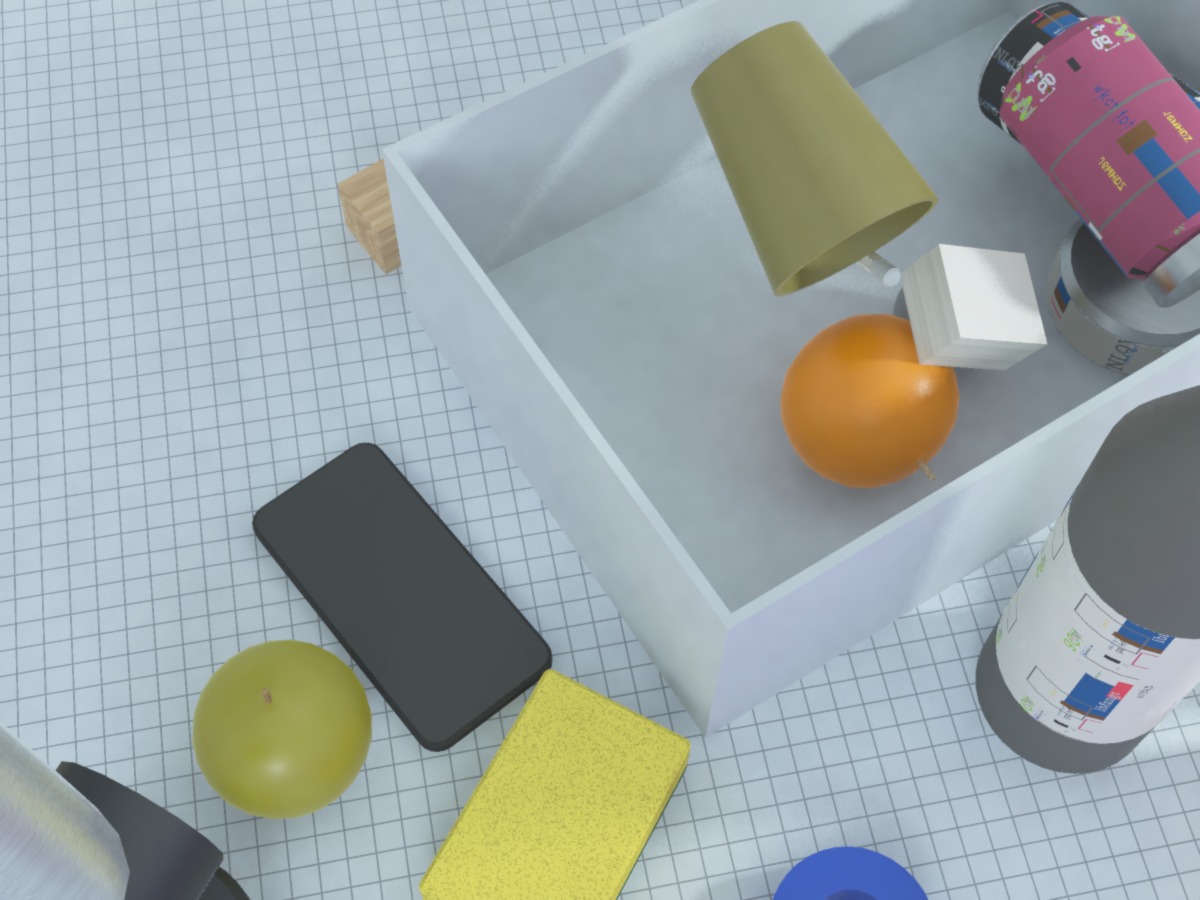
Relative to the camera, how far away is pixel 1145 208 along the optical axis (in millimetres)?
648

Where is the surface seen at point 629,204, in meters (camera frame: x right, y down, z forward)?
(0.015, -0.125, 0.810)

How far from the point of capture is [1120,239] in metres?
0.662

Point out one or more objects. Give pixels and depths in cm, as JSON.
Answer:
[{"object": "cup", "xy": [805, 158], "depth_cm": 63.3}]

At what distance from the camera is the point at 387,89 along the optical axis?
849mm

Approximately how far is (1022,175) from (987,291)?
0.585ft

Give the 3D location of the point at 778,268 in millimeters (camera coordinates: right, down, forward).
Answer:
(73, -74, 648)

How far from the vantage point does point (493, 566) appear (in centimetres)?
71.5

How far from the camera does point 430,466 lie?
0.739m

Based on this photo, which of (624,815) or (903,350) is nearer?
(624,815)

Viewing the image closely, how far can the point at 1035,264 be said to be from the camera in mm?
795

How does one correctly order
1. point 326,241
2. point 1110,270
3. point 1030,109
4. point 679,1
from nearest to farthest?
point 1030,109
point 1110,270
point 326,241
point 679,1

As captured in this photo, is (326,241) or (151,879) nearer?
(151,879)

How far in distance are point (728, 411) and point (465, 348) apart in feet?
0.424

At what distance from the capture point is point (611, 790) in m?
0.634

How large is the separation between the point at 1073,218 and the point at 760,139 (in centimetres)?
24.3

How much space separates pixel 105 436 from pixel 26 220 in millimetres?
138

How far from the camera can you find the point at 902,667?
693 mm
